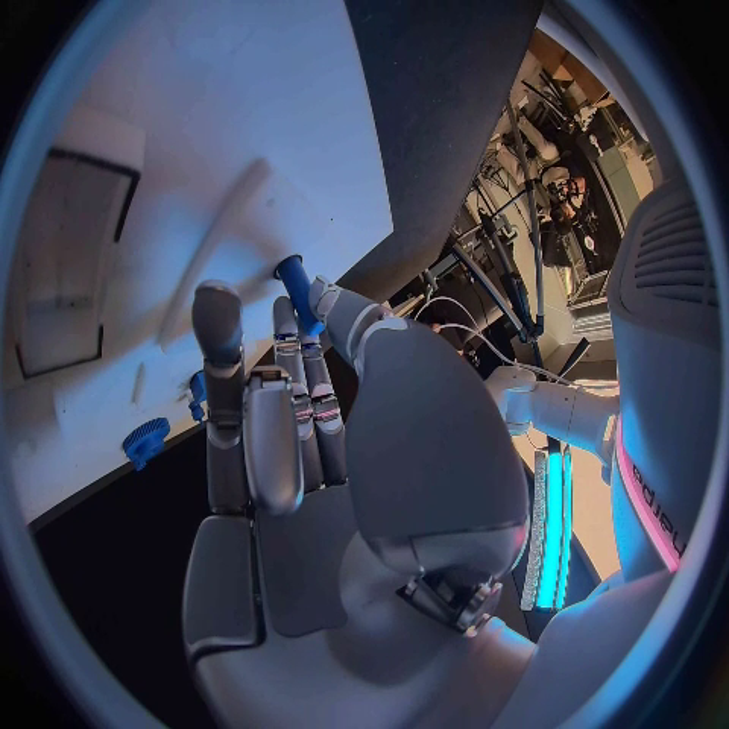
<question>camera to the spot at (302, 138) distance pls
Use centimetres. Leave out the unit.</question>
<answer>7</answer>
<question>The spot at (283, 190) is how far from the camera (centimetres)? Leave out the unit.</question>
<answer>8</answer>
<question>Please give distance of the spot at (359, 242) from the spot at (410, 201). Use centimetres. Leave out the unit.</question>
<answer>6</answer>
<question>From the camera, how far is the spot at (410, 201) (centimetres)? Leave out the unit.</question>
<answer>18</answer>
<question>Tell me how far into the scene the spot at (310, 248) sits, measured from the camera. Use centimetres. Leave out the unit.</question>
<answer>14</answer>
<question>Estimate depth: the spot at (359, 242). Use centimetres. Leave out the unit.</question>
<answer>18</answer>
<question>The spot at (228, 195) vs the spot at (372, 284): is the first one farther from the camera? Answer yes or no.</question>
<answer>no</answer>
